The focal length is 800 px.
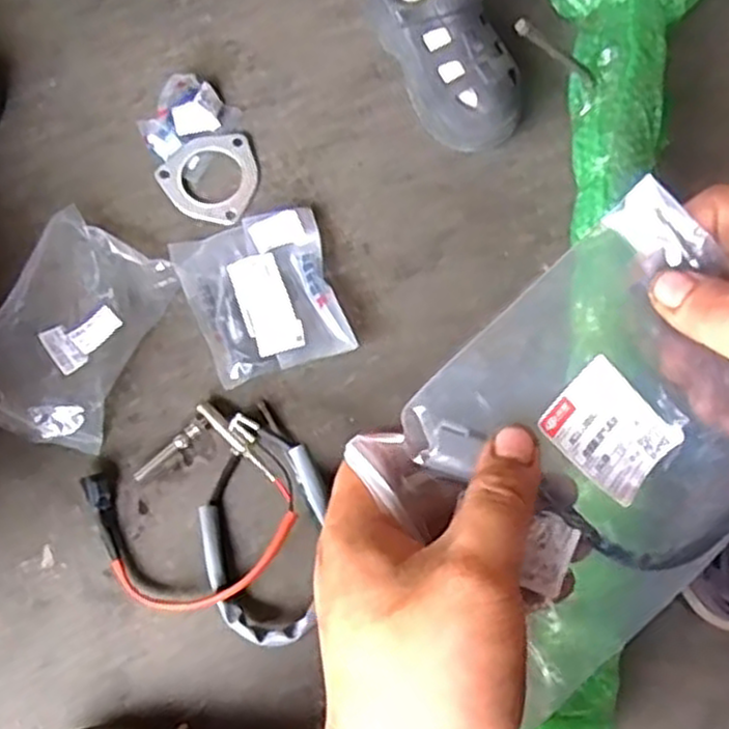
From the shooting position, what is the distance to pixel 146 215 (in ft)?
2.856

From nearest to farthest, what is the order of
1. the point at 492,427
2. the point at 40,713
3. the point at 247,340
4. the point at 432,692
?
the point at 432,692 < the point at 492,427 < the point at 40,713 < the point at 247,340

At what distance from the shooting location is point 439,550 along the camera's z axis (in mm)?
270

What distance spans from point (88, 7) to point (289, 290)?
456 mm

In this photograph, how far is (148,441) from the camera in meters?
0.780

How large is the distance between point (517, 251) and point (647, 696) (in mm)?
453

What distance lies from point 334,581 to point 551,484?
0.095m

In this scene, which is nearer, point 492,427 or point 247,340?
point 492,427

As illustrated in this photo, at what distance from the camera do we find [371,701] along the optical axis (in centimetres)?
25.1

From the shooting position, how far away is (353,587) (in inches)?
10.63

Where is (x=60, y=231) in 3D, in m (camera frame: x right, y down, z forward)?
(-0.315, -0.137, 0.824)

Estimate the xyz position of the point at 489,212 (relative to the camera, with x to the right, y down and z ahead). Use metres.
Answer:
(0.134, -0.162, 0.862)

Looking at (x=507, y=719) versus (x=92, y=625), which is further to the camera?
(x=92, y=625)

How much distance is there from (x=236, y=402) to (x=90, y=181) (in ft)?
1.026

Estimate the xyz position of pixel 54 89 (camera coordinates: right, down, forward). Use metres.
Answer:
(-0.360, -0.319, 0.926)

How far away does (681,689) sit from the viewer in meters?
0.731

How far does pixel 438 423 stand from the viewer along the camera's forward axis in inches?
12.26

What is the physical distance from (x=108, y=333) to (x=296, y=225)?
0.732 feet

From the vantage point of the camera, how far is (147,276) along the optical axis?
837mm

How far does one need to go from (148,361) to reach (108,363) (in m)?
0.047

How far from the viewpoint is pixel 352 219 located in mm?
871

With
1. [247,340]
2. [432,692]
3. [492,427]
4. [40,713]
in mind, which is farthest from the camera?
[247,340]

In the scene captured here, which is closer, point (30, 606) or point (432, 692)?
point (432, 692)
